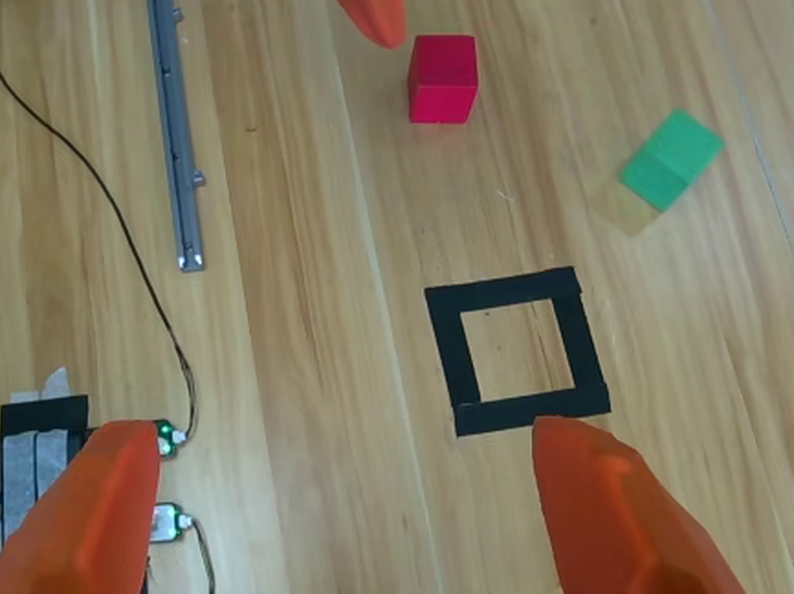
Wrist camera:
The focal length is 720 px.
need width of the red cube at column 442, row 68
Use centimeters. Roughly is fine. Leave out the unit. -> 4
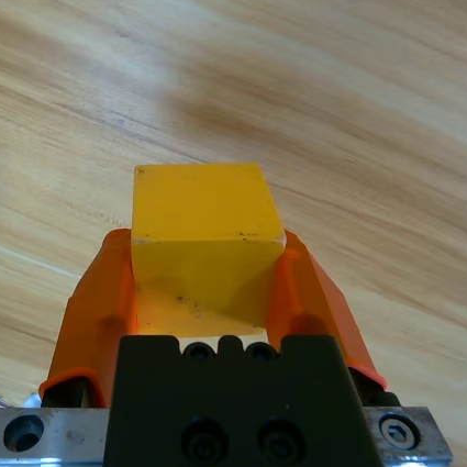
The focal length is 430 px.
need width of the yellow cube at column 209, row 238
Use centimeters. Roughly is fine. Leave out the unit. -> 4
